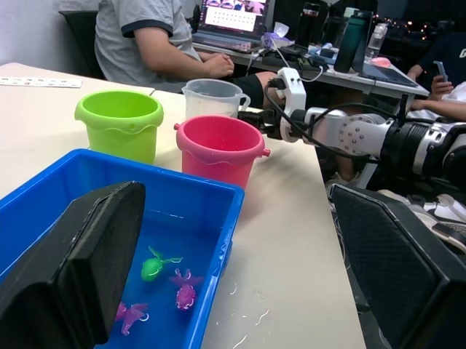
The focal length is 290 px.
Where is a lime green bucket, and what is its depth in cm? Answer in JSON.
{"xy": [121, 120], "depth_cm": 36.7}
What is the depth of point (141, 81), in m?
0.987
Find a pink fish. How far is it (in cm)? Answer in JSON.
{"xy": [129, 315], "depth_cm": 23.8}
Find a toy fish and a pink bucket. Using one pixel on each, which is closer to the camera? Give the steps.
Toy fish: pixel (186, 294), depth: about 25.6 cm
Pink bucket: pixel (209, 137), depth: about 41.4 cm
Depths: 25.6 < 41.4
Closer: toy fish
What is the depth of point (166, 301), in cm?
25.4
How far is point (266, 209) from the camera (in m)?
0.422
